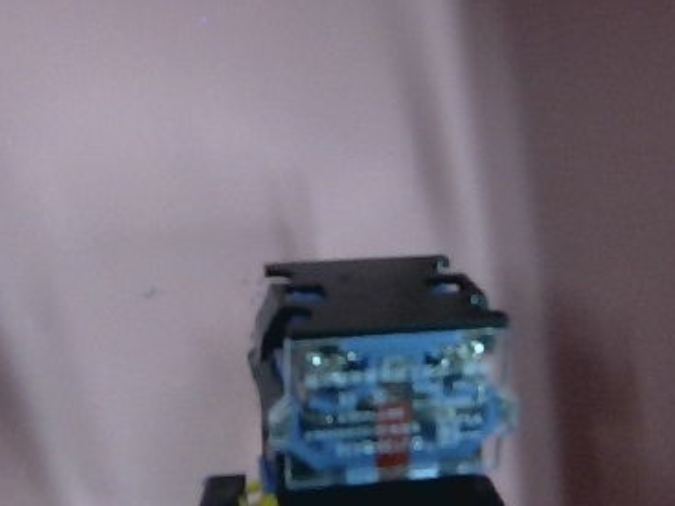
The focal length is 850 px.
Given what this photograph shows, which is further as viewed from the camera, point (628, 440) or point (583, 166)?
point (628, 440)

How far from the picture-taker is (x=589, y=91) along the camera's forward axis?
0.167 m

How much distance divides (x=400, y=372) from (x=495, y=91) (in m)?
0.061

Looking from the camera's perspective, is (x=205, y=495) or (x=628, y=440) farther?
(x=628, y=440)

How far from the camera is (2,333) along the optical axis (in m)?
0.164

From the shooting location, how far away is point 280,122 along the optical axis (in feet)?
0.519

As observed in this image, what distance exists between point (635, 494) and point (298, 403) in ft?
0.366

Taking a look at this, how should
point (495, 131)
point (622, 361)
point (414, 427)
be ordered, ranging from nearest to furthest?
point (414, 427) < point (495, 131) < point (622, 361)

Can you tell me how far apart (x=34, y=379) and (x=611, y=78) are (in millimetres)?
128

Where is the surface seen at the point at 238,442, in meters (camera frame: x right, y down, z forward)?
(-0.021, 0.040, 0.183)

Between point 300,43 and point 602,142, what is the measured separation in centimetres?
6.4

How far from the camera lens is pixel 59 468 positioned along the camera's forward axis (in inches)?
7.00

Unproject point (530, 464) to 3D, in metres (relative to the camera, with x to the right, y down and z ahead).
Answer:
(0.043, 0.048, 0.199)

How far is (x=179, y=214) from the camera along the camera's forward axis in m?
0.162

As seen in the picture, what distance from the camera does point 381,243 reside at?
0.171 m

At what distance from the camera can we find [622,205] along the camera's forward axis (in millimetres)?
177

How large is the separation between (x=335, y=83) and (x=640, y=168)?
0.065m

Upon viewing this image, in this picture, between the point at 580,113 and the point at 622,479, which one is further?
the point at 622,479

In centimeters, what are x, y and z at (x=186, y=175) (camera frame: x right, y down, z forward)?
(-2.8, -1.5, 15.9)

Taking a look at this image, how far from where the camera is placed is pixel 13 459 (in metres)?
0.175

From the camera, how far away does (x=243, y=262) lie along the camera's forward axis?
0.550 feet

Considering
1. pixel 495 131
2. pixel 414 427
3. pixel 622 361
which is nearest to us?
pixel 414 427
